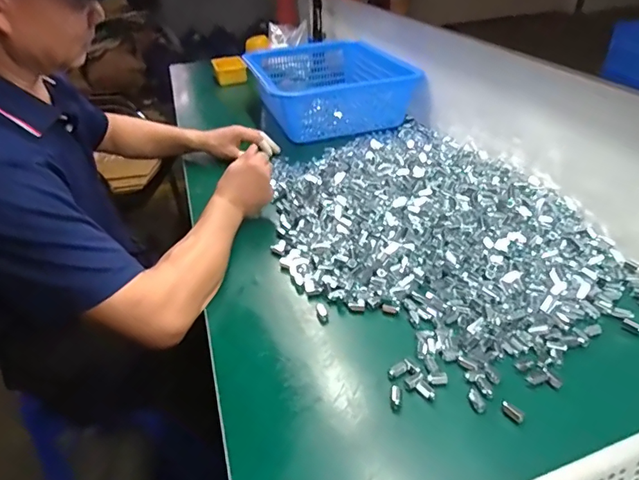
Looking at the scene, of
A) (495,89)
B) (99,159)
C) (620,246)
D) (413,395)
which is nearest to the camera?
(413,395)

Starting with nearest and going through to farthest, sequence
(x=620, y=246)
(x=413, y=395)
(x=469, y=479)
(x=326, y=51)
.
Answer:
(x=469, y=479), (x=413, y=395), (x=620, y=246), (x=326, y=51)

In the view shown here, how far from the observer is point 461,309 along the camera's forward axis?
573 mm

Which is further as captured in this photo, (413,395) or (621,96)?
(621,96)

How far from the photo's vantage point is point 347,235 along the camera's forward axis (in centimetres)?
67.7

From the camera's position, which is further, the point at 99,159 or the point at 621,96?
the point at 99,159

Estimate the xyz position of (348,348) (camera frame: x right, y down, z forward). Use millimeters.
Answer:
(34, 130, 549)

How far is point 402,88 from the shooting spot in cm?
103.6

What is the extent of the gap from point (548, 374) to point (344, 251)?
294 millimetres

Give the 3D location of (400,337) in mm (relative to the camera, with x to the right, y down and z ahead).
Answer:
(97, 118, 550)

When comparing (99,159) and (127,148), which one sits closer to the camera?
(127,148)

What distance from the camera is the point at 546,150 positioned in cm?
76.9

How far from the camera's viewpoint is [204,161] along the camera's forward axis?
1238mm

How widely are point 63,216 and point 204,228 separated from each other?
0.183 metres

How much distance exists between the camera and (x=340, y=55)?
4.432 ft

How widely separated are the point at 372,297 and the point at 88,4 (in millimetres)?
506

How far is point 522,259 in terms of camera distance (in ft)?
2.044

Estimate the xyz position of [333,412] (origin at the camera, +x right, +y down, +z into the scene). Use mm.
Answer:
(15, 181, 477)

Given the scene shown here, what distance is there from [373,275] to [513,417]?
0.240 m

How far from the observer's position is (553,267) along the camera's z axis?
611 mm

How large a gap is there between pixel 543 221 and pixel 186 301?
0.524 meters

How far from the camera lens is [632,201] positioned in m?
0.629

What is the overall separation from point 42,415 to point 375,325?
70.4 cm
